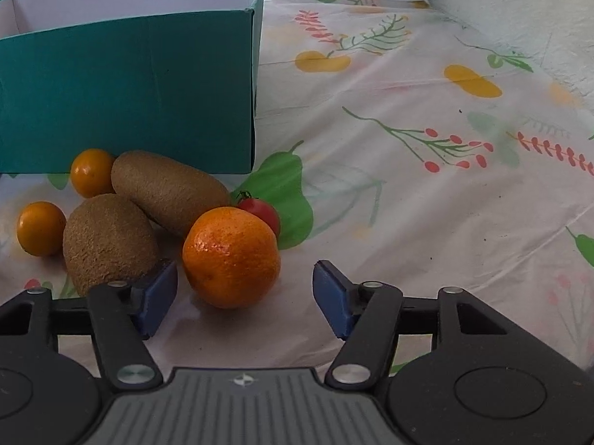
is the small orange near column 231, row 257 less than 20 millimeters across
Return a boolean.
false
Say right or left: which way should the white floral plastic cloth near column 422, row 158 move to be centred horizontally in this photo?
left
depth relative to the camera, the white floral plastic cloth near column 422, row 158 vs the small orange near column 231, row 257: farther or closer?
farther
